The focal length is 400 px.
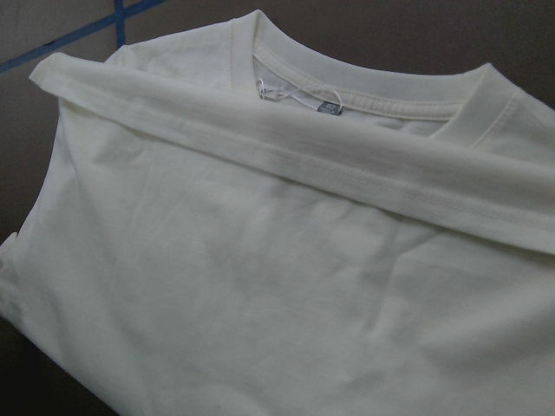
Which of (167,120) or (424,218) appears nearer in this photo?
(424,218)

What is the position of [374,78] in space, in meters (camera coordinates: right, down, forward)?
(0.063, -0.085, 0.266)

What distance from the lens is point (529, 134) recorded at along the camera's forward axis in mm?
229

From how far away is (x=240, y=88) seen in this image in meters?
0.30

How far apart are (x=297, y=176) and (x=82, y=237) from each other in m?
0.20

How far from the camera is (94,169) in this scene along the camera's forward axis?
0.36 metres

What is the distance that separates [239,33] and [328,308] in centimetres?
21.3

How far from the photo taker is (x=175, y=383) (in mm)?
308

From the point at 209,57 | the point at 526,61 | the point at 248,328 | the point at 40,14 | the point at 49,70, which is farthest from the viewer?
the point at 40,14

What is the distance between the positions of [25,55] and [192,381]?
0.37m

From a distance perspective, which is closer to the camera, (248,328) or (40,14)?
(248,328)

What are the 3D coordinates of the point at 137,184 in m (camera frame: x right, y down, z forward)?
(-0.119, -0.019, 0.337)

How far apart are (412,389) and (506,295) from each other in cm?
7.9

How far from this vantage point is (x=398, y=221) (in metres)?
0.25

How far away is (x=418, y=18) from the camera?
25.7 cm

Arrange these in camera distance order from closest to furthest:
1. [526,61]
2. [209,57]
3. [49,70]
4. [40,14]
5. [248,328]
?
1. [526,61]
2. [248,328]
3. [209,57]
4. [49,70]
5. [40,14]

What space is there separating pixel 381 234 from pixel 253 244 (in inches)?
3.61

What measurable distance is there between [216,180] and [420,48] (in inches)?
6.63

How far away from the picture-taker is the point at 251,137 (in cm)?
29.7

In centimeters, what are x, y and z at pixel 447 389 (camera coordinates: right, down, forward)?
(10.0, 10.8, 23.6)

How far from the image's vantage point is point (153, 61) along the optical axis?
13.40 inches

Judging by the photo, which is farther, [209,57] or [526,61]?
[209,57]

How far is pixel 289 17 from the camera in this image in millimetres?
295
